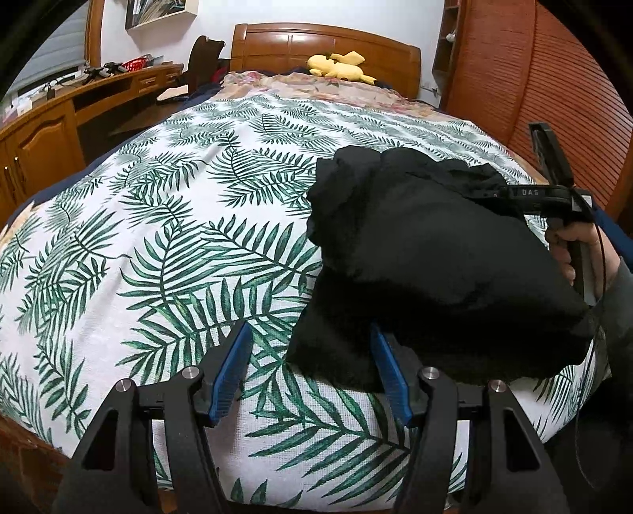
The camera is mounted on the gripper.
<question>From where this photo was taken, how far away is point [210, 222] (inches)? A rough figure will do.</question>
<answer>About 8 in from the camera.</answer>
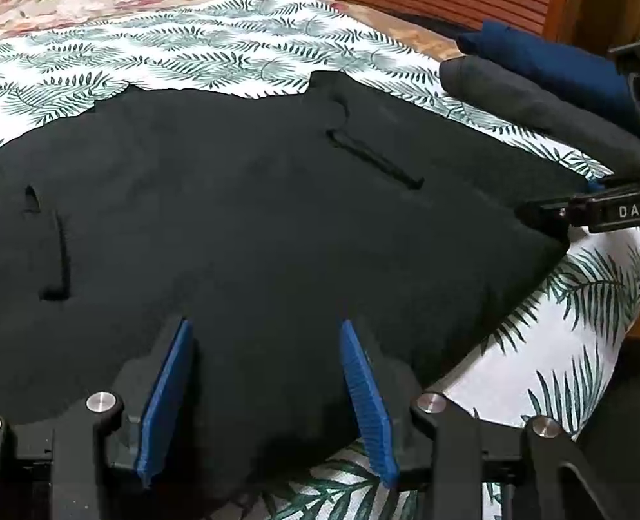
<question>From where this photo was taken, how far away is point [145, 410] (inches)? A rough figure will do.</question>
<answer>About 3 in from the camera.</answer>
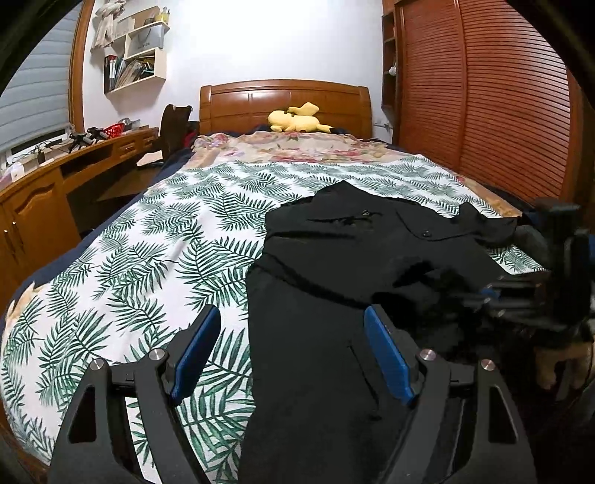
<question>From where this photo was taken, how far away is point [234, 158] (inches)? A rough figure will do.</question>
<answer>About 38 in from the camera.</answer>
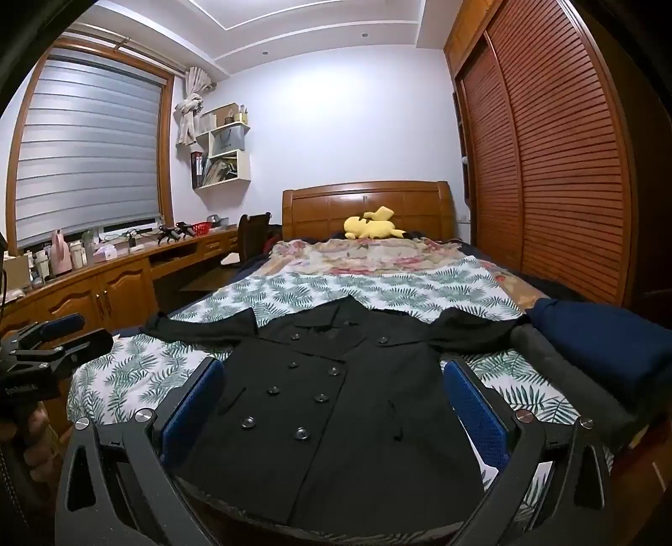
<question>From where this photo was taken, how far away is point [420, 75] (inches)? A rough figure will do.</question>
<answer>About 62 in from the camera.</answer>
